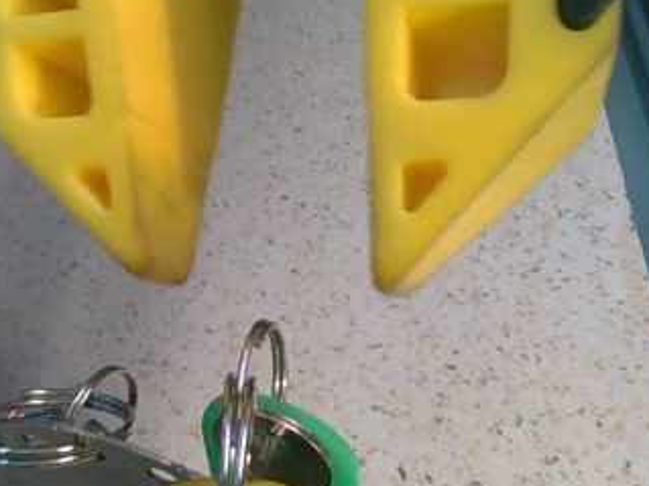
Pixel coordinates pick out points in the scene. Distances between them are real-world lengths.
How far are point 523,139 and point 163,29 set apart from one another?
0.166ft

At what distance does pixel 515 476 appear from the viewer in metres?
0.278

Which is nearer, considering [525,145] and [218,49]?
[525,145]

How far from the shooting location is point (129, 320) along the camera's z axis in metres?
0.333

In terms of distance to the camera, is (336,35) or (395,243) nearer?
(395,243)

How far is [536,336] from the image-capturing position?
31.7 centimetres

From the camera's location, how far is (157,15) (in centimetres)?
10.4

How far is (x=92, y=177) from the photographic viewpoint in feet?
0.324

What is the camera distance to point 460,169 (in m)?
0.086

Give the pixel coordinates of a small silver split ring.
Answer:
(245, 395)

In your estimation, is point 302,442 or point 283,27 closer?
point 302,442

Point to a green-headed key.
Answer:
(306, 450)

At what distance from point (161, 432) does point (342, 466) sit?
0.648 ft

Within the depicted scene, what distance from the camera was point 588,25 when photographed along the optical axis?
0.081m

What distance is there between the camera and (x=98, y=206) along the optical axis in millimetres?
98

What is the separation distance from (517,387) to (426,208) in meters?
0.229

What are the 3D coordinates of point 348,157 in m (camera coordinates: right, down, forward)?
(0.011, -0.042, 0.394)

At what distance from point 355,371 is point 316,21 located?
0.821ft

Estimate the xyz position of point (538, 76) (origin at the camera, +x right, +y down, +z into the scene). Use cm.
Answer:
(2.1, -1.7, 8.3)
